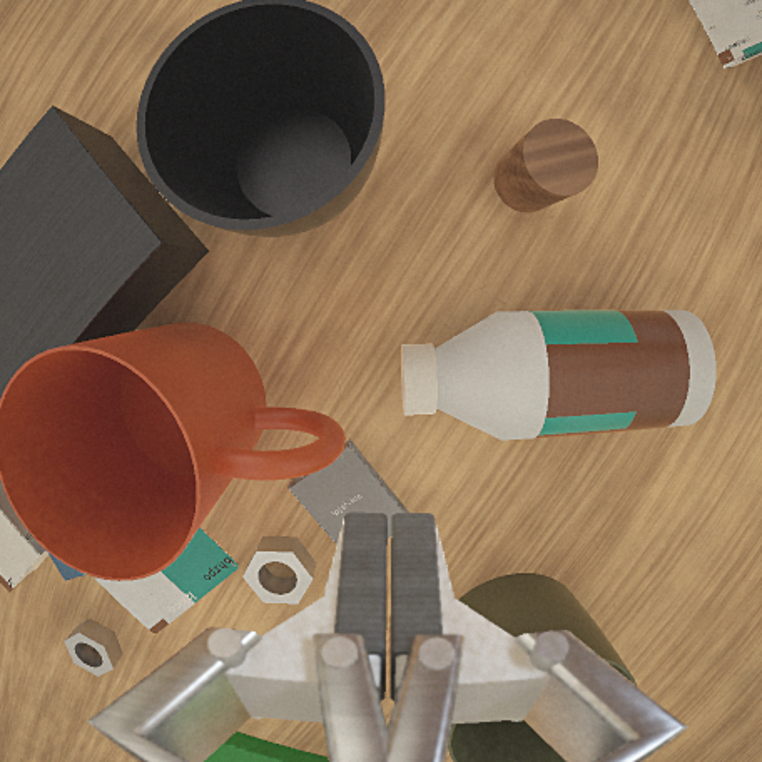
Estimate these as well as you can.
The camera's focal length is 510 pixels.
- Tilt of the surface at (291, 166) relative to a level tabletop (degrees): 0°
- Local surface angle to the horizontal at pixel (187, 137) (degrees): 85°
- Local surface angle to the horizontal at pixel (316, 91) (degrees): 76°
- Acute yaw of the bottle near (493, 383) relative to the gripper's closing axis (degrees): 2°
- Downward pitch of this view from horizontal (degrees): 80°
